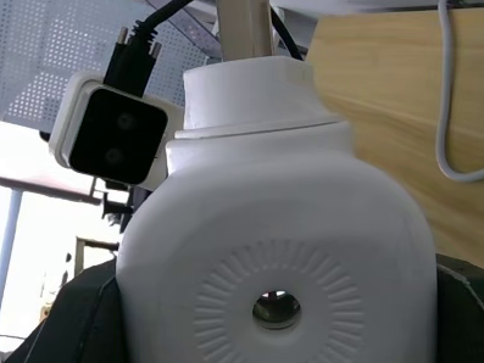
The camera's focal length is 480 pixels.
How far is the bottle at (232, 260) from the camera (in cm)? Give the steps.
Real span ~ 5.5 cm
Edge pixels: (118, 270), (432, 245)
Span in the image = sqrt((432 - 118)**2 + (270 - 245)**2) = 315 px
Distance = focal length * real span / span in the image = 480 * 5.5 / 315 = 8.4 cm
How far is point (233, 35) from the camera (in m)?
0.09
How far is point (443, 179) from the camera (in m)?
0.40
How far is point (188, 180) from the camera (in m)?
0.08
